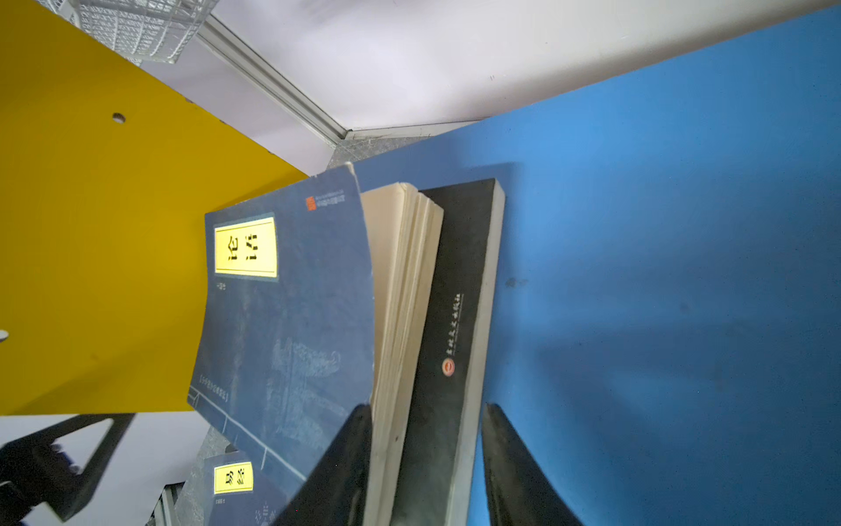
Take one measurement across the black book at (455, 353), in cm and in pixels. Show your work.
Physical span ≈ 2.8 cm
Edges: (420, 350), (485, 356)
Apparent span = √((485 − 420)² + (356 − 350)²) = 65 px
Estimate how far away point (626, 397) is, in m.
0.097
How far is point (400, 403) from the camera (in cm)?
12.2
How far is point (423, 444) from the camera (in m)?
0.118
